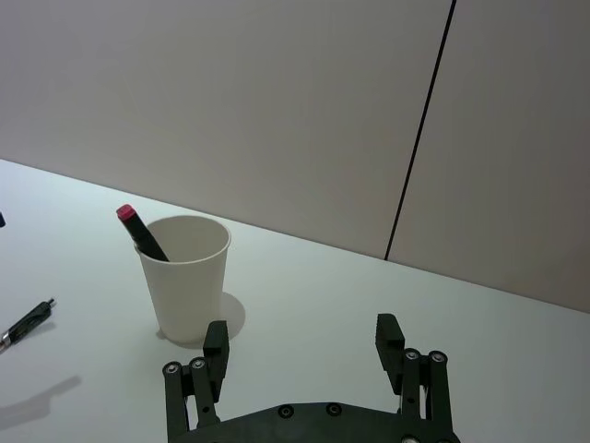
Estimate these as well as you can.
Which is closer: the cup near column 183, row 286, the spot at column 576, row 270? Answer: The cup near column 183, row 286.
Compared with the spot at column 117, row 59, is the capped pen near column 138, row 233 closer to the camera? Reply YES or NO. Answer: YES.
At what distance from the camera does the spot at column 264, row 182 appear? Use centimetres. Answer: 55.8 cm.
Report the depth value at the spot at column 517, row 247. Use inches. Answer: 18.8 in.
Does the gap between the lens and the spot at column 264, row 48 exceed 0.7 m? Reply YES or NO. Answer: NO.
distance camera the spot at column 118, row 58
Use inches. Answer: 20.8 in.
